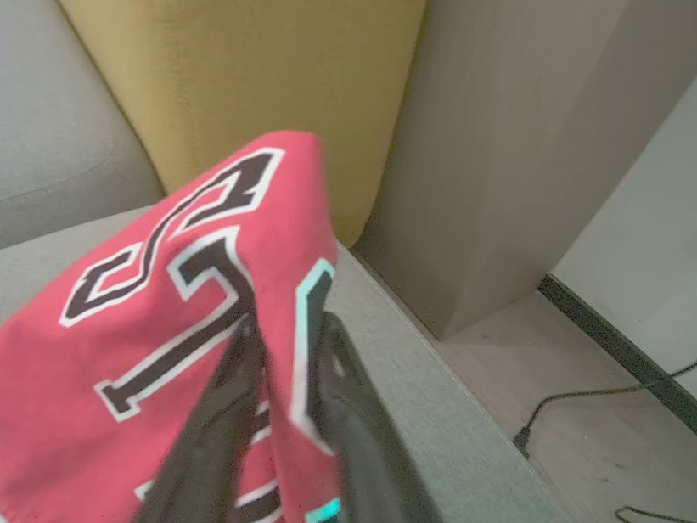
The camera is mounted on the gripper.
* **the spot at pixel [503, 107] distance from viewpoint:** 49.2 centimetres
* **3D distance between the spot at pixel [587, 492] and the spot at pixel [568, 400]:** 13.8 centimetres
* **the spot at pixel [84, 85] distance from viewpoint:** 51.9 centimetres
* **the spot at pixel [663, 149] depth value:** 62.4 centimetres
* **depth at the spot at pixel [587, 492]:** 59.7 centimetres
